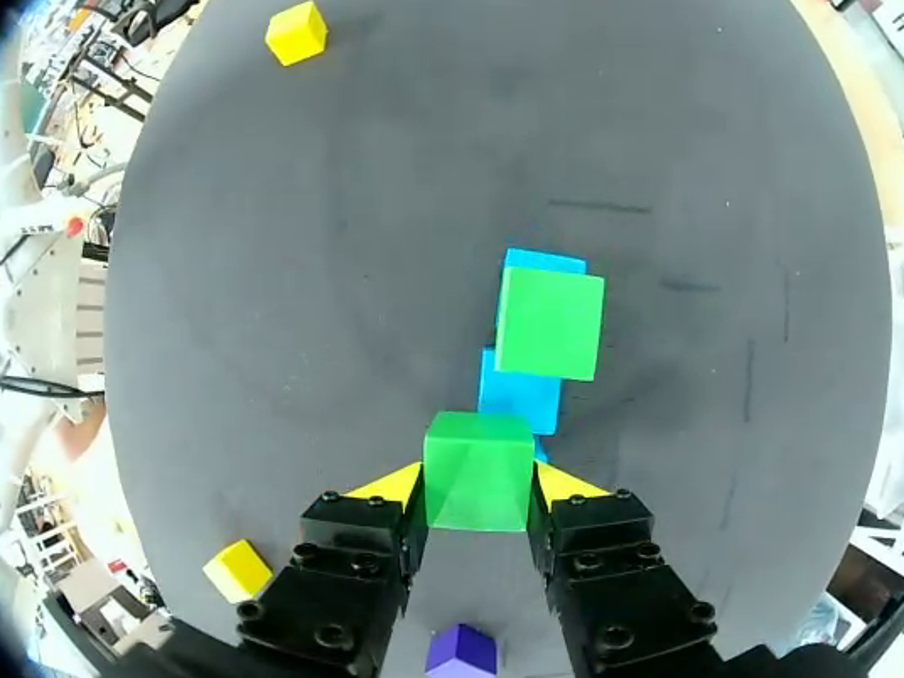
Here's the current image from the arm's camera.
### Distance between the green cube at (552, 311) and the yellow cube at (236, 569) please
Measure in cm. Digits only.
22.6

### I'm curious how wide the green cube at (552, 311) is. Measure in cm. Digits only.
2.9

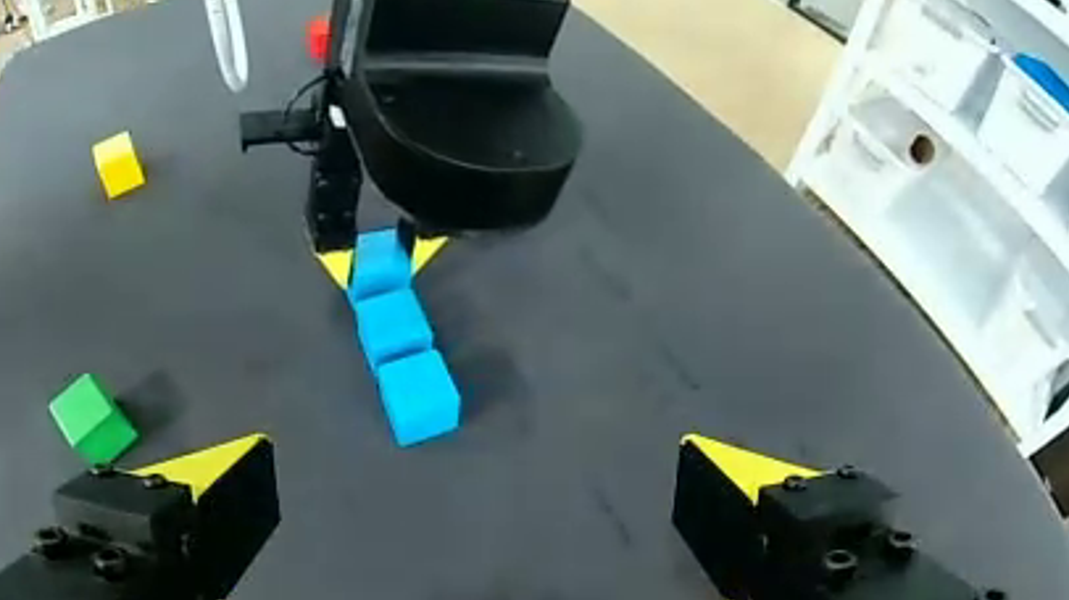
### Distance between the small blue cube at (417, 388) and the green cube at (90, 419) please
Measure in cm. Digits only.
16.1

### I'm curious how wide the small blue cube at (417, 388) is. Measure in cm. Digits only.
3.2

